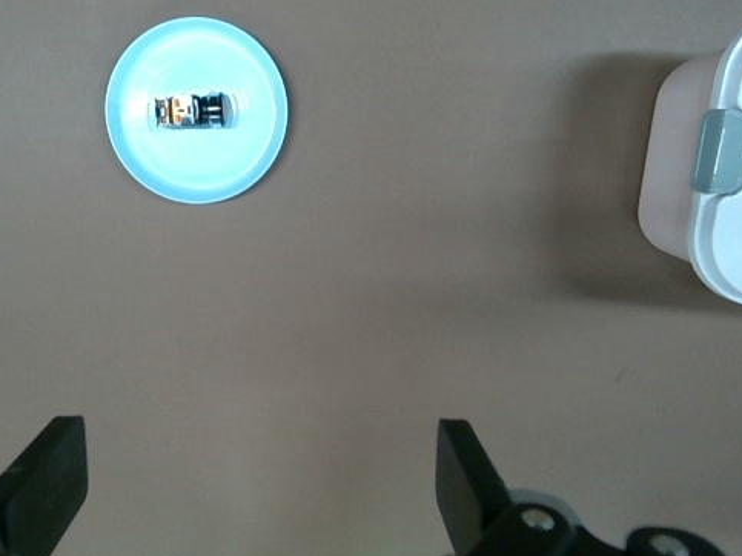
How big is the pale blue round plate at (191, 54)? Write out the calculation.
True size ≈ 18.6 cm
Edge pixels: (155, 192), (238, 27)
Size in pixels = √((238 - 155)² + (192 - 27)²) = 185 px
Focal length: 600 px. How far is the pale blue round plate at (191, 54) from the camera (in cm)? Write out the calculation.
Distance from the camera = focal length × true size / size in pixels = 600 × 18.6 / 185 = 60.3 cm
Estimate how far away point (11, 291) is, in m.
0.650
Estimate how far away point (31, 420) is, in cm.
67.0
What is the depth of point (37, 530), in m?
0.123
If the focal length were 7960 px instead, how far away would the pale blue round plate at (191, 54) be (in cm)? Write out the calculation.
Distance from the camera = focal length × true size / size in pixels = 7960 × 18.6 / 185 = 800.3 cm
